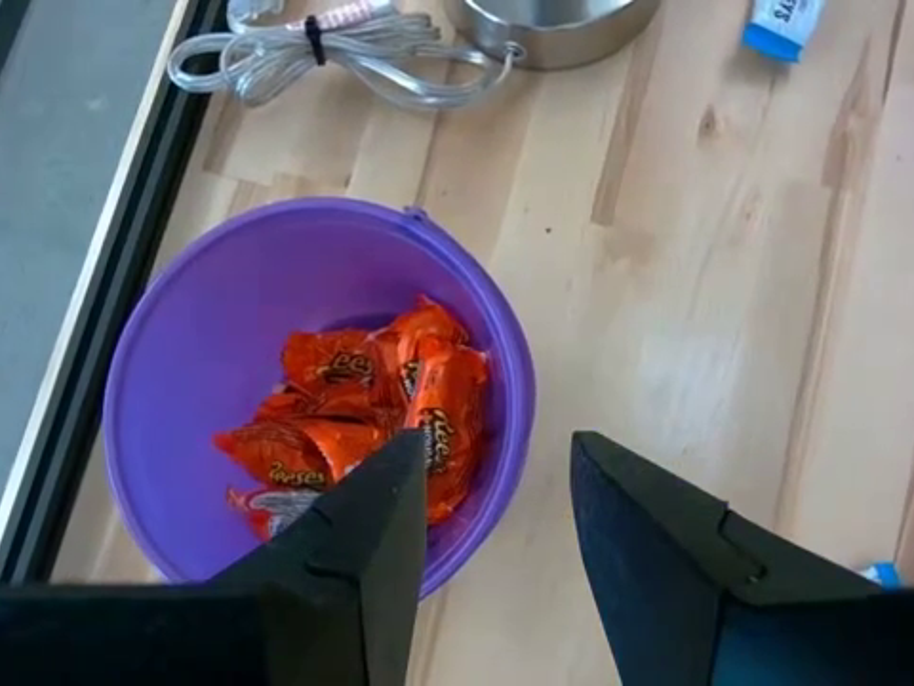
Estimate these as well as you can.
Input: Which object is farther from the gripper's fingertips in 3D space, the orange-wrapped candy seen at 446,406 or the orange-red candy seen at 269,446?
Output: orange-red candy
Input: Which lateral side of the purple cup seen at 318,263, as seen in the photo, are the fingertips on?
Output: right
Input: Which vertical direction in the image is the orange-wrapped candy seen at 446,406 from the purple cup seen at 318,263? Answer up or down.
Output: down
